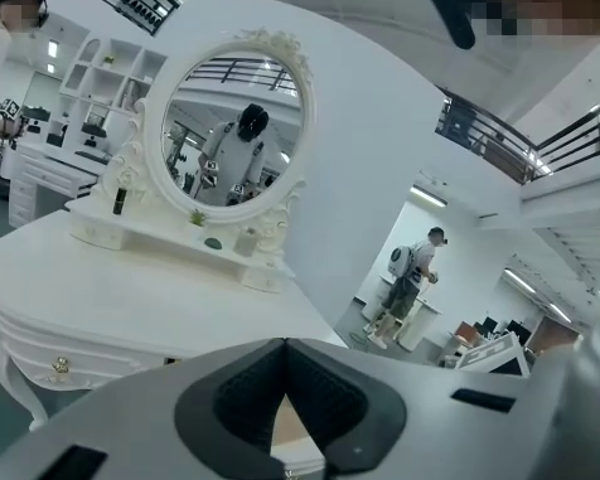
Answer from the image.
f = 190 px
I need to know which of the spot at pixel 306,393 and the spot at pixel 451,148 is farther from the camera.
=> the spot at pixel 451,148
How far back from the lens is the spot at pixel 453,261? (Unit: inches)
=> about 121.3 inches
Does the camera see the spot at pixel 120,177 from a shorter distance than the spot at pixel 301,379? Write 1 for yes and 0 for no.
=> 0
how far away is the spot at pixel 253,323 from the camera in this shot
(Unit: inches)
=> about 18.2 inches
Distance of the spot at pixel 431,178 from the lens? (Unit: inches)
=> about 110.5 inches
